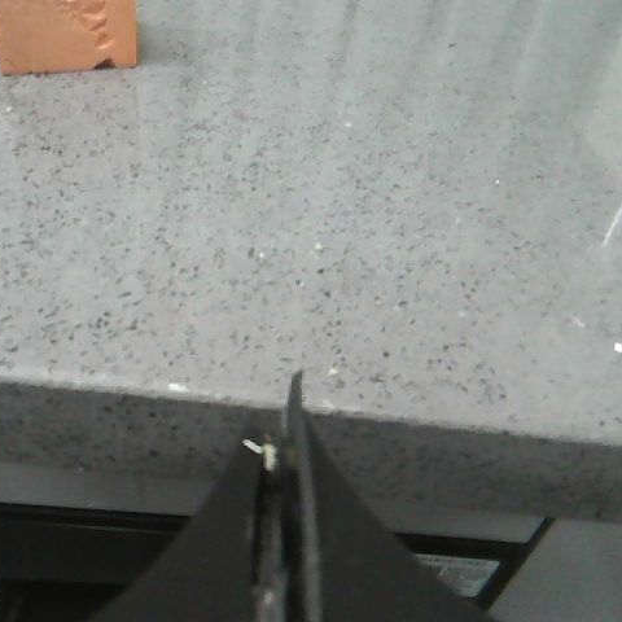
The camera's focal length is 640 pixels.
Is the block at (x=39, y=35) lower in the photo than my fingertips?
no

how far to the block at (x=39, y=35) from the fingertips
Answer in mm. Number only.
245

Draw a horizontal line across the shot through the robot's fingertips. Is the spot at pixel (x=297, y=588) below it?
yes

